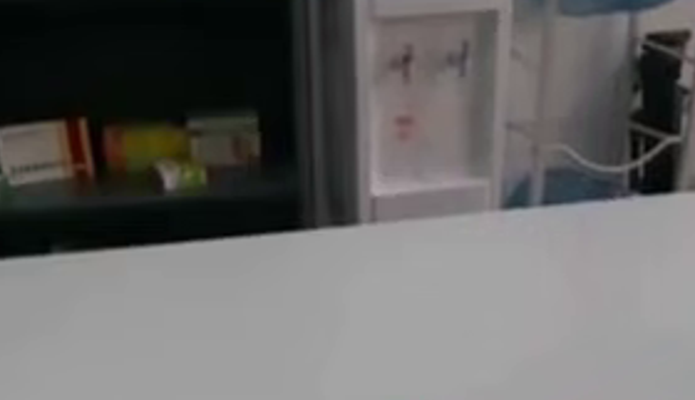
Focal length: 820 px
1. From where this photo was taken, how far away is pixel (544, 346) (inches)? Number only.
16.4
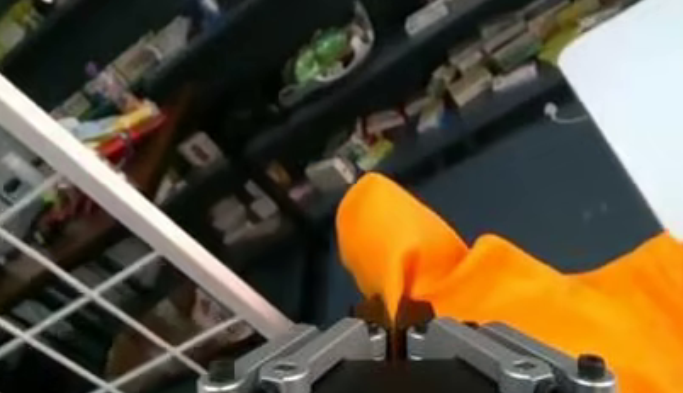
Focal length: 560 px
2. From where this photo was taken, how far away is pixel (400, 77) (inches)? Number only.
77.4
